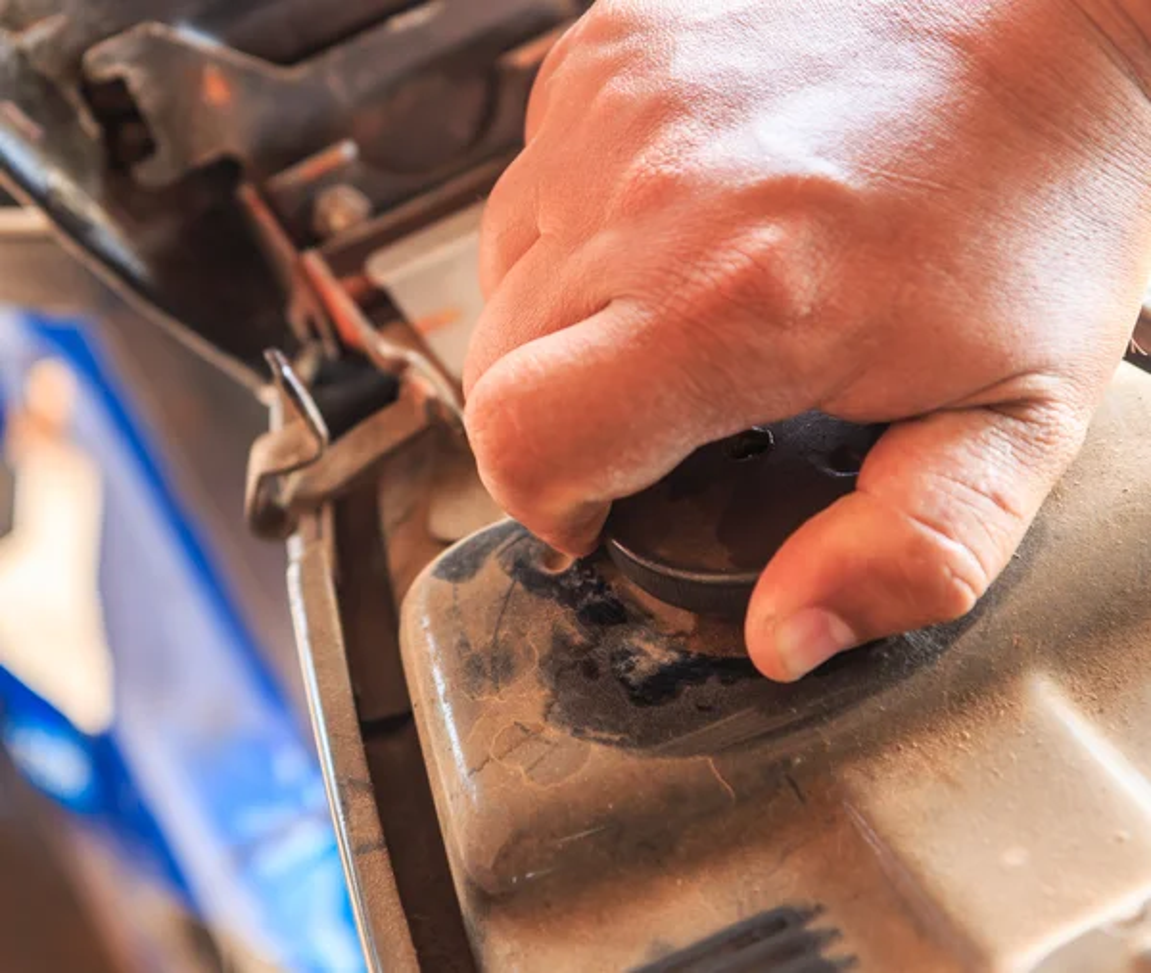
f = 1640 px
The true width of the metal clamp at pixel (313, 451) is 3 cm.
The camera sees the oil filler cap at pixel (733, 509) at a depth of 24 cm.
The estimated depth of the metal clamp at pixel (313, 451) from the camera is 32 cm.
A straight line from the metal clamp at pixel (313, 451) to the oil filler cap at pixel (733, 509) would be 11 cm long.
